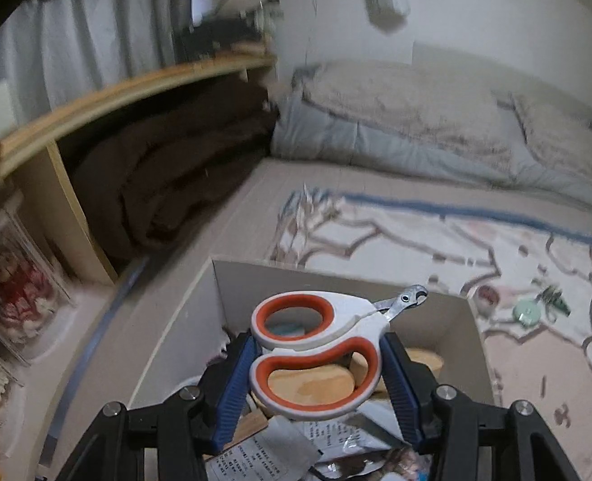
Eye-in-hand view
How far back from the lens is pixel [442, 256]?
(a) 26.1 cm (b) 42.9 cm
(b)

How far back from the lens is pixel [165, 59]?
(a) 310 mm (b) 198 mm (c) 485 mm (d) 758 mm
(d)

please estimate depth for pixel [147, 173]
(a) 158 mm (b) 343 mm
(b)

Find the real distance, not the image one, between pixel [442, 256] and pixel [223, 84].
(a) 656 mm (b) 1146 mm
(a)

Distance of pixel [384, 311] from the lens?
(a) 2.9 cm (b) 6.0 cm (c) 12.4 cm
(c)

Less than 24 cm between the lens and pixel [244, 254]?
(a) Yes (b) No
(b)

